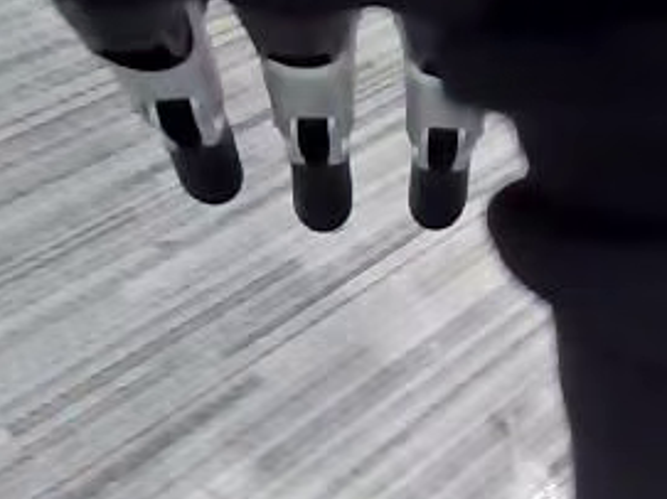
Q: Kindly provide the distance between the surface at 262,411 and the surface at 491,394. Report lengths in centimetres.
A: About 21 cm apart.
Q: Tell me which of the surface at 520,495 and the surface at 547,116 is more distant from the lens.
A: Probably the surface at 520,495.
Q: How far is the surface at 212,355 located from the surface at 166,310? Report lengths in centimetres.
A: Around 5 cm, point to point.
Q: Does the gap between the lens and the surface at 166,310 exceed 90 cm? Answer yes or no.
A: No.
